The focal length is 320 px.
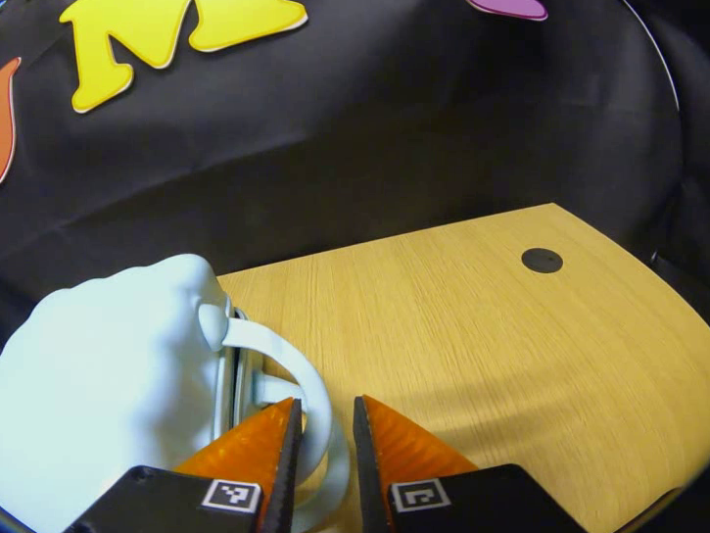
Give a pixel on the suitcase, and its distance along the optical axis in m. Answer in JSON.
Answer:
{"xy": [102, 396], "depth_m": 0.095}

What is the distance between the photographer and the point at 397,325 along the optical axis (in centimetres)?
30.7

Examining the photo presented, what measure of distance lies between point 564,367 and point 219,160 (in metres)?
0.44

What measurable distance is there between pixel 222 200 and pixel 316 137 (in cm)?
14.9

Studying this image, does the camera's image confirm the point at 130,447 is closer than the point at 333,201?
Yes

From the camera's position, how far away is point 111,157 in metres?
0.29

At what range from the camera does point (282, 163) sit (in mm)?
346

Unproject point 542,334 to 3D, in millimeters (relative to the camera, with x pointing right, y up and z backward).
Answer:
(180, -72, -252)

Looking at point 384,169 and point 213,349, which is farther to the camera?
point 384,169

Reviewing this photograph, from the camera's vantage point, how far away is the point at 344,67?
0.911 feet

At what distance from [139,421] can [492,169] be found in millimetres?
470

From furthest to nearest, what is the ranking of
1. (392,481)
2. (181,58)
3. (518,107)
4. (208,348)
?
1. (518,107)
2. (181,58)
3. (208,348)
4. (392,481)

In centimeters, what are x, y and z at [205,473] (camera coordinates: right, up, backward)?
(-4.5, -7.2, -6.6)

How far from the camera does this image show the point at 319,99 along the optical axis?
0.30 meters

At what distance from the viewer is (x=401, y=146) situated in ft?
1.16

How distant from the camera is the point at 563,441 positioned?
0.519 feet

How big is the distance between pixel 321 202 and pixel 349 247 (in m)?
0.09

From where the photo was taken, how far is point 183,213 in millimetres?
362
